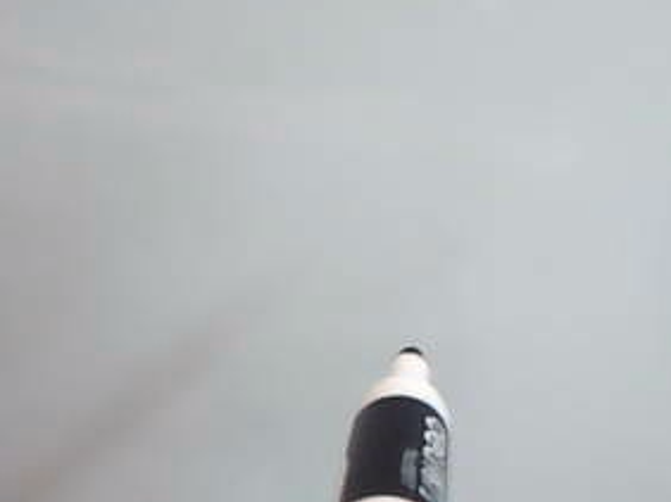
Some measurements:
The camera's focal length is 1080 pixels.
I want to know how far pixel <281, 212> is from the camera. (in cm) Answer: approximately 31.8 cm
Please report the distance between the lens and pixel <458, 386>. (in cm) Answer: approximately 33.1 cm
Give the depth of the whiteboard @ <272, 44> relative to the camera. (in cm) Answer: approximately 29.8 cm
